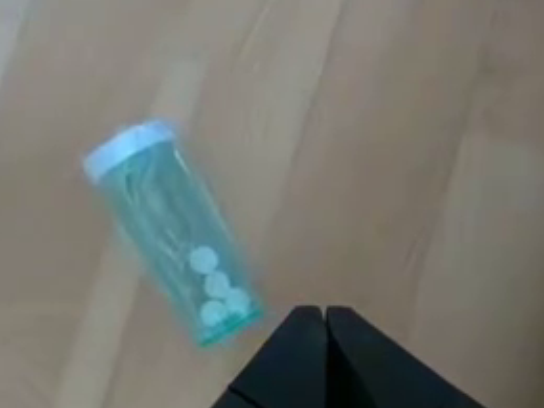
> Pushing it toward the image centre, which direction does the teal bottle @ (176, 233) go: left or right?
Right.
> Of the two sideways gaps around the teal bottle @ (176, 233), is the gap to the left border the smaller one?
Yes.
